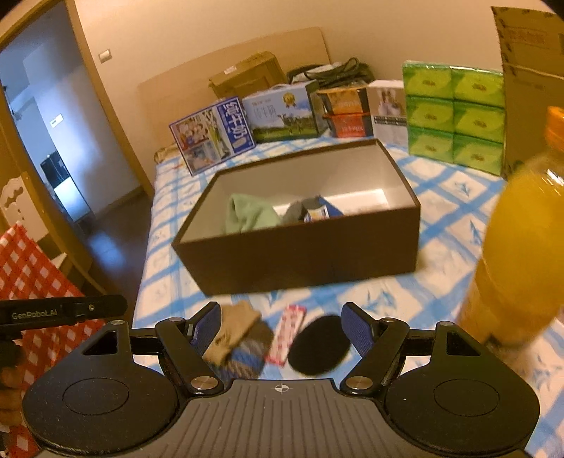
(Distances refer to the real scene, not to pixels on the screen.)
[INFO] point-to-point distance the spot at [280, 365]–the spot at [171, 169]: 1.1 m
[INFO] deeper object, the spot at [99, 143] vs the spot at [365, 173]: The spot at [99, 143]
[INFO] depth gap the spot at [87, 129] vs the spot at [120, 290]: 0.6 m
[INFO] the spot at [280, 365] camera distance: 0.3 m
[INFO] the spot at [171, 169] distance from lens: 1.1 m
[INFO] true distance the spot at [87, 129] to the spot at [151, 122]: 1.4 m
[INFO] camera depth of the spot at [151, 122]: 1.4 m
